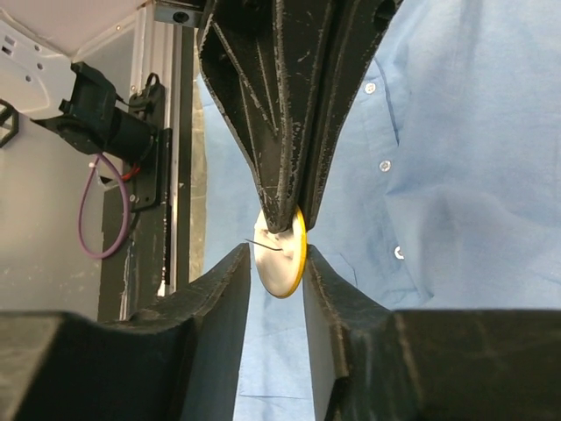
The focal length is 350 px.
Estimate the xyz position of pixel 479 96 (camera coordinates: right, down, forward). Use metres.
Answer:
(0.173, -0.100, 0.306)

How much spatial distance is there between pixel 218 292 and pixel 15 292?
659mm

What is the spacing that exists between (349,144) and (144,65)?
0.405m

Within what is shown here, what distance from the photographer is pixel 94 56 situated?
65.2 cm

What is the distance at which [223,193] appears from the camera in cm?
41.8

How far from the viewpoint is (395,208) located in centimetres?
27.8

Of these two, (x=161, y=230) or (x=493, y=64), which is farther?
(x=161, y=230)

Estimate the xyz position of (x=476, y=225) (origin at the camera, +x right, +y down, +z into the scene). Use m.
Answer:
(0.132, 0.012, 0.237)

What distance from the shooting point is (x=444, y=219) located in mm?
243

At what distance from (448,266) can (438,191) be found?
0.091 m

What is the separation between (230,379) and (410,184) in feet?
0.777

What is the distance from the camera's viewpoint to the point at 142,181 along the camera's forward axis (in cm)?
48.4

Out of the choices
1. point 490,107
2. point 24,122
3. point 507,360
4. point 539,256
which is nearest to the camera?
point 507,360

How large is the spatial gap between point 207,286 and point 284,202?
0.140 ft

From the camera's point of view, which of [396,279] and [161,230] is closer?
[396,279]

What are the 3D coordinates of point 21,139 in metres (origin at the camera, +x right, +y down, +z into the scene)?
(-0.545, -0.141, 0.701)

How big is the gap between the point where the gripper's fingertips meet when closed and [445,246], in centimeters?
13.1

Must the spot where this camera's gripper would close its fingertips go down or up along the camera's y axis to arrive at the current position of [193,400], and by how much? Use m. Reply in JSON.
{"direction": "down", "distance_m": 0.019}

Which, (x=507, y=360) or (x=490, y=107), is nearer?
(x=507, y=360)

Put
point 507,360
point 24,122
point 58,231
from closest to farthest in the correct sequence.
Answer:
1. point 507,360
2. point 58,231
3. point 24,122

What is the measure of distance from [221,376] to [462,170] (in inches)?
10.97

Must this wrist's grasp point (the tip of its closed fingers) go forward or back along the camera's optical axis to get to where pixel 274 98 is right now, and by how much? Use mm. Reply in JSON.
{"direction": "back", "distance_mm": 29}

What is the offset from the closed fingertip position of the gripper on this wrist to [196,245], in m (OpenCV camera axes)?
(-0.105, 0.027, 0.274)

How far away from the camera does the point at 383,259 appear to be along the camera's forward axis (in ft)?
1.028

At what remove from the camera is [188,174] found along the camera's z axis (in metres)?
0.464

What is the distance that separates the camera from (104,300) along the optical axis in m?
0.466

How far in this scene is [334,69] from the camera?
10.7cm
